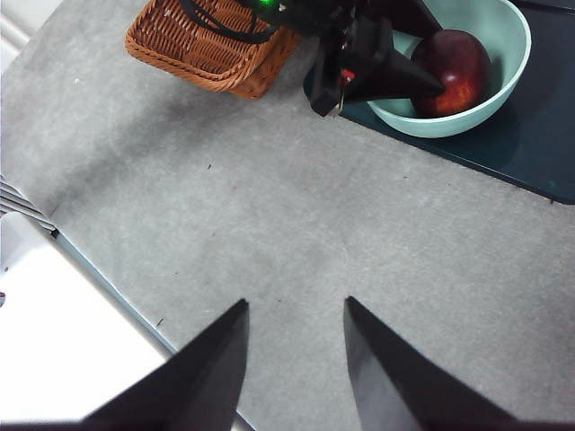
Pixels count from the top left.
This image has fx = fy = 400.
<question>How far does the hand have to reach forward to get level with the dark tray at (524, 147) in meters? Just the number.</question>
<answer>0.193</answer>
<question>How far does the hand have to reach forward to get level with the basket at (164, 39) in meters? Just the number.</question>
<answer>0.410</answer>
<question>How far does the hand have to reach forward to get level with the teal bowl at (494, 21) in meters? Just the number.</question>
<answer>0.223</answer>
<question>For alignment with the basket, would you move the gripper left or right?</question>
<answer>left</answer>
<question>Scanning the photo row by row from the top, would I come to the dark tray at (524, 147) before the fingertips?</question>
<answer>yes</answer>
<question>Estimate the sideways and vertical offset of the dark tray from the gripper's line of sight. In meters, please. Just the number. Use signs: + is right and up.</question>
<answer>0.168, 0.009</answer>
